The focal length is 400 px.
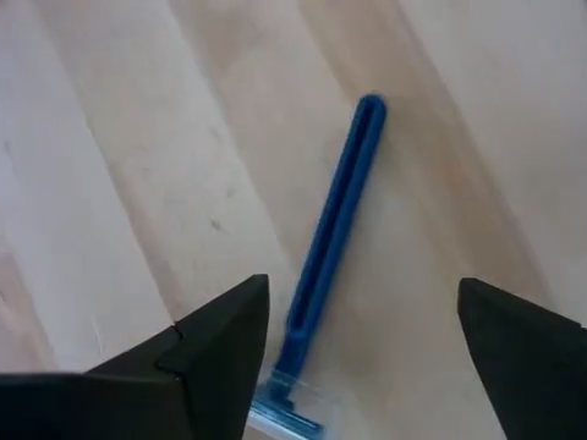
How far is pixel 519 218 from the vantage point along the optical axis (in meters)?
0.120

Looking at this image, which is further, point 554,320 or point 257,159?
point 257,159

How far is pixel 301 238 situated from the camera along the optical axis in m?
0.131

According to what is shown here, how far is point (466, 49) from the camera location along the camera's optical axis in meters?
0.131

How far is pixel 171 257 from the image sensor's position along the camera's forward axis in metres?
0.136

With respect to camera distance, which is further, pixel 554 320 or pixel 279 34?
pixel 279 34

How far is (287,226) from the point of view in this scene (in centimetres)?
13.2

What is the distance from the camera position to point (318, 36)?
0.456 feet

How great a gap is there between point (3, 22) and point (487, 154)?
7.10 inches

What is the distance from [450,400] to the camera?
0.380 ft

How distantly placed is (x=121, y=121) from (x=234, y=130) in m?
0.040

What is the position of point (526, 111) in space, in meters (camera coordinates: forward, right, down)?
(0.125, 0.077, -0.036)

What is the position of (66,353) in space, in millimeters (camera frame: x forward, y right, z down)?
(136, -74, 44)

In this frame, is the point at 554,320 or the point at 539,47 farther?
the point at 539,47

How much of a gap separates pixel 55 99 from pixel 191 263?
0.078m

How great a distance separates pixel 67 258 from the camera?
0.140 meters

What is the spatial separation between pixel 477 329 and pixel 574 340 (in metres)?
0.027

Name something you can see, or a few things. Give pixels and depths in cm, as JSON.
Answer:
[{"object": "blue-handled razor", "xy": [332, 263], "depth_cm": 12.5}]
